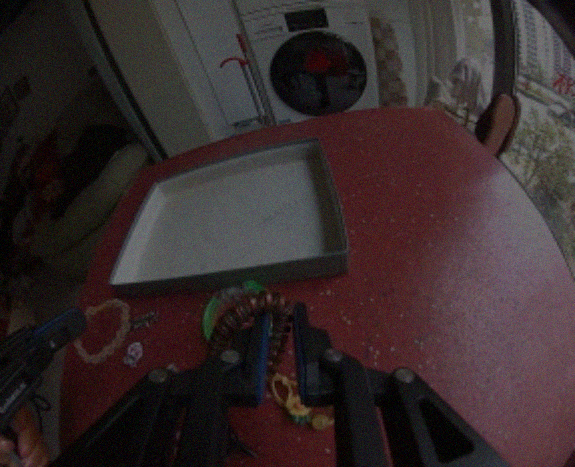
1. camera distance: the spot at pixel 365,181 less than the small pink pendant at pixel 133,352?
nope
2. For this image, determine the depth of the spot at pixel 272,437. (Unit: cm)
approximately 13.5 cm
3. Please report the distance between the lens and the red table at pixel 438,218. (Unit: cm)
approximately 23.2 cm
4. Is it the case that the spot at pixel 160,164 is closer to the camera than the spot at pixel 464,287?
nope
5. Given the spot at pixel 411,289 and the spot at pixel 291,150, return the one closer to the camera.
the spot at pixel 411,289
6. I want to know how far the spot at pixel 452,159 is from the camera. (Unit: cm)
approximately 29.2 cm
